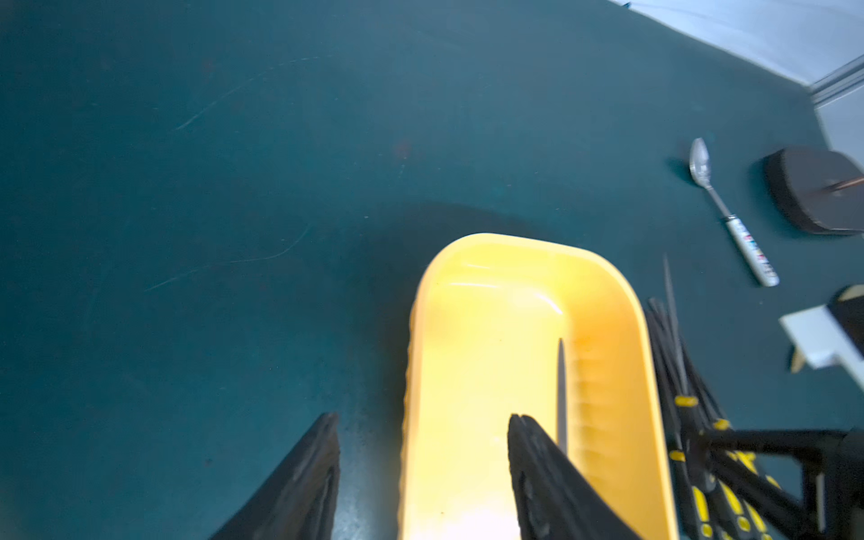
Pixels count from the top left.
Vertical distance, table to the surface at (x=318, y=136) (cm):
0.0
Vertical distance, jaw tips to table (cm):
12.3
